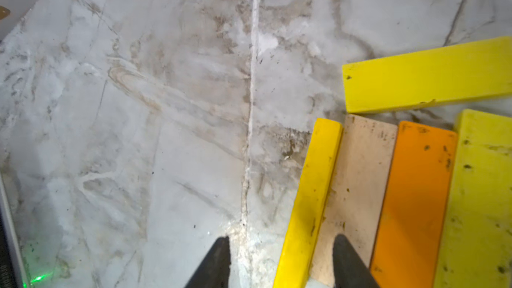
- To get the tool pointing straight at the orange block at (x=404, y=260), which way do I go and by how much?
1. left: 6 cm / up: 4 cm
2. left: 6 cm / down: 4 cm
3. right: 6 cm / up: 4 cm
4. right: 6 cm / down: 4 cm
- 4
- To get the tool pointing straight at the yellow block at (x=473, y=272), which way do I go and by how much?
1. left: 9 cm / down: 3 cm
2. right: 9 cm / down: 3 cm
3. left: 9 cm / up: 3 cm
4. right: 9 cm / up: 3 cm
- 2
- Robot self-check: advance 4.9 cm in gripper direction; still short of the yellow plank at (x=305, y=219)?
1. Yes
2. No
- 2
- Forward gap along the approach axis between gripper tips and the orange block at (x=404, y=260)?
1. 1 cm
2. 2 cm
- 2
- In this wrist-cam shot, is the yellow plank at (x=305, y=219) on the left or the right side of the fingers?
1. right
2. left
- 1
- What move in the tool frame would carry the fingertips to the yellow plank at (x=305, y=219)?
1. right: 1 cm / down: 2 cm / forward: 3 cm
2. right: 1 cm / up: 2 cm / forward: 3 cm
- 1
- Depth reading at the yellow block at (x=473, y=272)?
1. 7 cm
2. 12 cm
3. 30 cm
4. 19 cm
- 2
